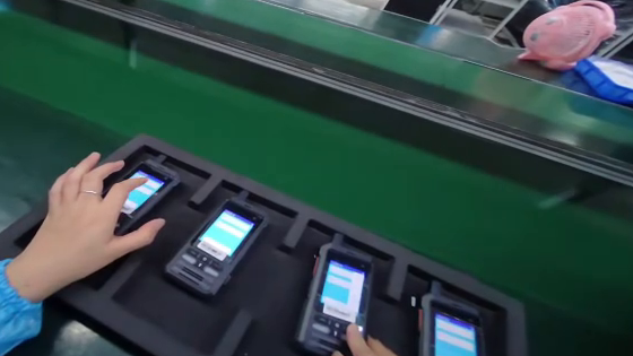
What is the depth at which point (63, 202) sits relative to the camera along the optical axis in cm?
31.5

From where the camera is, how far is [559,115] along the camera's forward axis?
1.403 m

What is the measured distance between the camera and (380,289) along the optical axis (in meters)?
0.430

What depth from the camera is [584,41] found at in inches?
47.91

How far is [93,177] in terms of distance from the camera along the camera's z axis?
1.060ft

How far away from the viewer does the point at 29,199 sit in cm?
41.0

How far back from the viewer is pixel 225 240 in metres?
0.392

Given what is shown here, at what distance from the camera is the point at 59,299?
321 millimetres
